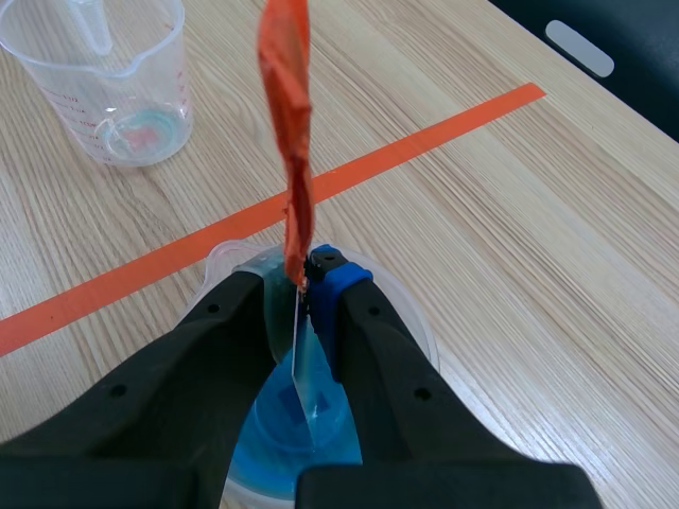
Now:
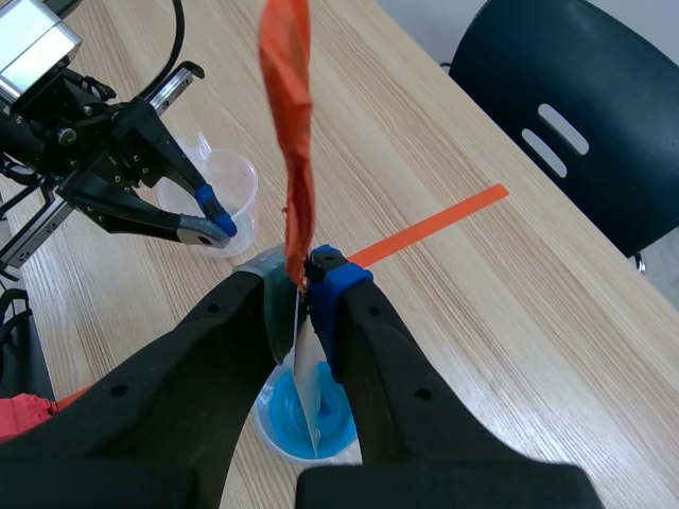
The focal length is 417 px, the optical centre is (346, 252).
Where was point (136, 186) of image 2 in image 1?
out of view
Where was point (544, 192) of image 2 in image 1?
[590, 94]
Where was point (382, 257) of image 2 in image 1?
[387, 168]
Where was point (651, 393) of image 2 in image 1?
out of view
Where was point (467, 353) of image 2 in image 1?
[532, 298]
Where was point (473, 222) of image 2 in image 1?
[507, 126]
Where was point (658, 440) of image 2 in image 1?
out of view
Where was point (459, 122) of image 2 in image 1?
[468, 16]
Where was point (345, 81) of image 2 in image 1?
out of view
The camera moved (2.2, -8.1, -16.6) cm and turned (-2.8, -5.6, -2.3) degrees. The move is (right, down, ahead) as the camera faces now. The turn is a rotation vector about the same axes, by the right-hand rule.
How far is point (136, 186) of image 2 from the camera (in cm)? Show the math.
Match in image 1: out of view, so can't triangulate
Estimated depth ≈ 28.1 cm
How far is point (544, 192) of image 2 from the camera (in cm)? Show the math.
Match in image 1: (590, 94)
Lens distortion: small
Corrected for the turn = (590, 94) rotated by (2.8, 5.6, 2.3) degrees = (661, 70)
Parallax in y = 70 - 192 = -122 px
Pixels from centre = 70 - 252 = -182 px
Depth = (focal length · move down - pixels from centre · move ahead) / parallax = (417 · (-8.1) - (-182) · (-16.6)) / (-122) = (-3377.7 - 3021.2) / (-122) = -6398.9 / (-122) = 52.4 cm
